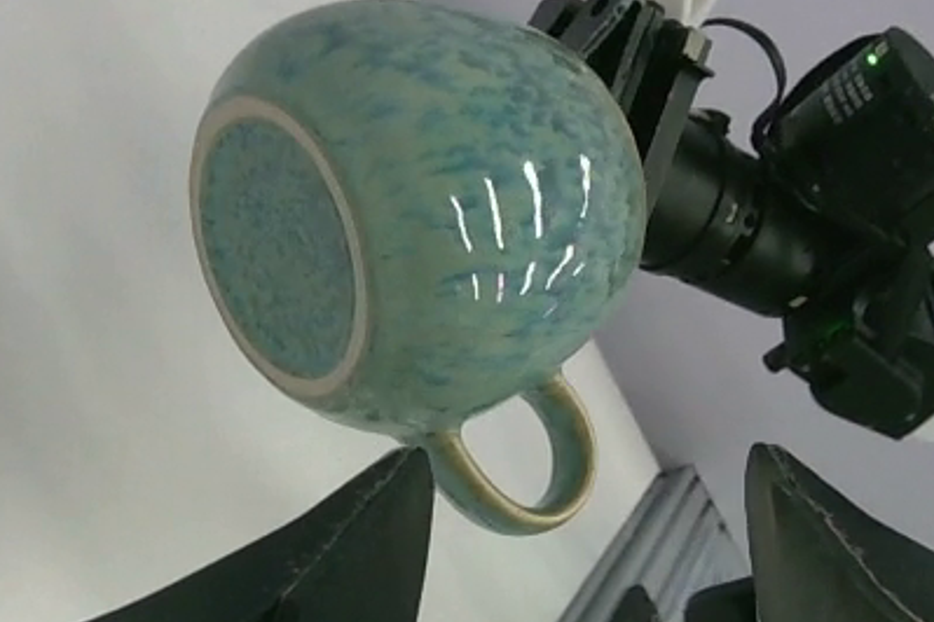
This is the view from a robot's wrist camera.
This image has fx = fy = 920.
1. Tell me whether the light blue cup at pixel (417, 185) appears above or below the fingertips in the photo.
above
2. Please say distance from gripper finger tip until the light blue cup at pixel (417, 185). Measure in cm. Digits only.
7.3
